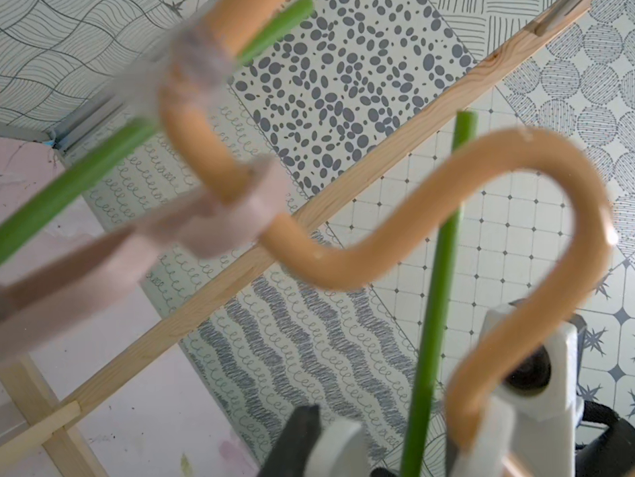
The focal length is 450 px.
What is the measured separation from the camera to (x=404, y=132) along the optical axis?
391mm

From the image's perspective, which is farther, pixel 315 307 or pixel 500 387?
pixel 315 307

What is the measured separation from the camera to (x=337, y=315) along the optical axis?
2.448 ft

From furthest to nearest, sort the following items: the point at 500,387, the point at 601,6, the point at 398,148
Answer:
the point at 601,6, the point at 398,148, the point at 500,387

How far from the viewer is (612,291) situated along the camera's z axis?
2.141 feet

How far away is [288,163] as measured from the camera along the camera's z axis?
0.745 m

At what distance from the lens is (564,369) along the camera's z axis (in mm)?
154

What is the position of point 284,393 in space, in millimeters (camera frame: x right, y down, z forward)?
(-45, 225, 775)

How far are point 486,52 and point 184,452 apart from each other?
2.171 feet

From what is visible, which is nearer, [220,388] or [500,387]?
[500,387]

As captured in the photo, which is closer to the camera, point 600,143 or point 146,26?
point 600,143

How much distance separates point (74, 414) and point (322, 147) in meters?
0.450

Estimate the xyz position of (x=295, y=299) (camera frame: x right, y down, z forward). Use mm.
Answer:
(-29, 87, 759)

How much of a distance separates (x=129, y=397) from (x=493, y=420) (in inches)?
22.32

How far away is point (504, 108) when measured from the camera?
66.0 cm

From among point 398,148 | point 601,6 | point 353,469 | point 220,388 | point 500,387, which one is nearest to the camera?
point 353,469

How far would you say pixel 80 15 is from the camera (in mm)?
602

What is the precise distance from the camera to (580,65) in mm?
628

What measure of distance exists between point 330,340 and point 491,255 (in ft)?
0.932

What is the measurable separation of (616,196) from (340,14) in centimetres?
51.7

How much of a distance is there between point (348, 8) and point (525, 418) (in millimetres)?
684

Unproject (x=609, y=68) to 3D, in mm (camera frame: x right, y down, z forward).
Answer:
(454, -245, 619)

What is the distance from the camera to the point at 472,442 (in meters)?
0.086
